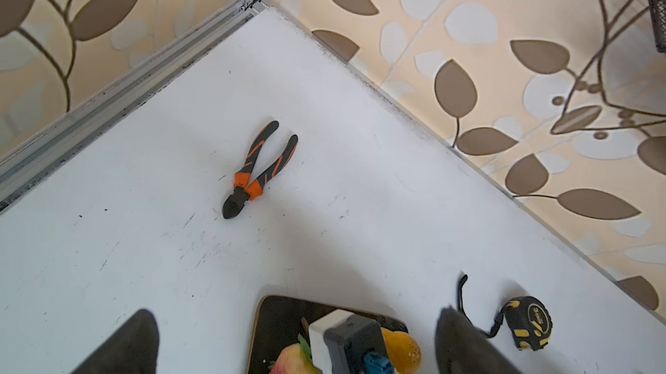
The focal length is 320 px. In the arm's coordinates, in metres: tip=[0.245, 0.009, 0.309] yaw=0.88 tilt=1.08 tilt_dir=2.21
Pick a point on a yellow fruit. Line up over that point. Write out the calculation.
Yellow fruit: at (403, 350)
Spot straight below the gripper: (178, 355)
Gap right in the picture ≈ 0.213 m
Gap up in the picture ≈ 0.001 m
Picture right, in the arm's axes = (cos(yaw), sin(yaw)) = (cos(0.88), sin(0.88)) = (0.637, 0.771)
Picture up, in the arm's axes = (-sin(yaw), cos(yaw)) = (-0.771, 0.637)
Move = gap right × picture right + gap up × picture up = 0.213 × (0.637, 0.771) + 0.001 × (-0.771, 0.637) = (0.135, 0.165) m
Goal = tip + move = (0.245, 0.009) + (0.135, 0.165) = (0.380, 0.174) m
Length of the move = √(0.135² + 0.165²) = 0.213 m
Lined up to begin with (within 0.02 m)? 0.213 ≥ 0.02, so no
